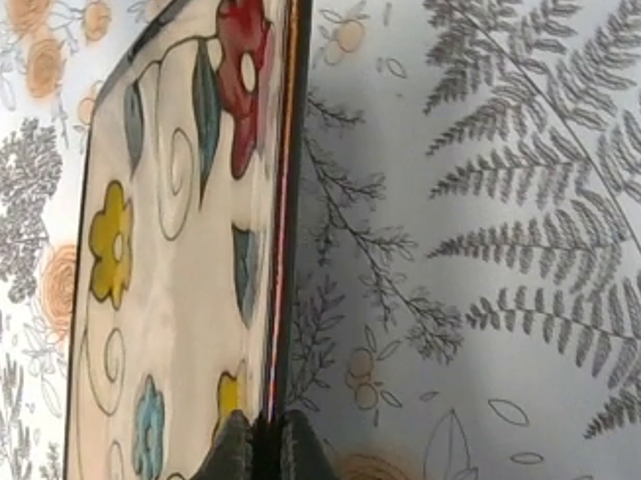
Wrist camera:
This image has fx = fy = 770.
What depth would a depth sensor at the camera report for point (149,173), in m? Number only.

0.224

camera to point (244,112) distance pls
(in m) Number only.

0.162

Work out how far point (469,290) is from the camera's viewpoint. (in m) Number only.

0.222

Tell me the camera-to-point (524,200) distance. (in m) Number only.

0.216

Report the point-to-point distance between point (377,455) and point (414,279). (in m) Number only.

0.055

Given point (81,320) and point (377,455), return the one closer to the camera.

point (377,455)

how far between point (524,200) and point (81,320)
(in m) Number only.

0.166

